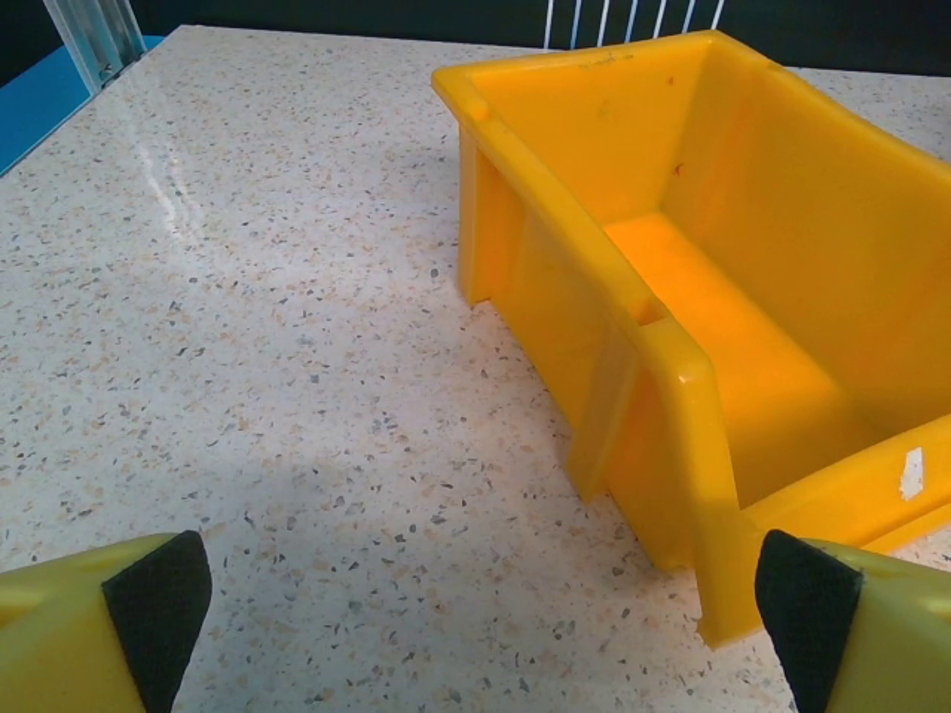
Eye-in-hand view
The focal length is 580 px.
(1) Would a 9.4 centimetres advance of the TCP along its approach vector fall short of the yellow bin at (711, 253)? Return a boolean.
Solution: true
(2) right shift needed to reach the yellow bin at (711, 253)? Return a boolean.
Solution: true
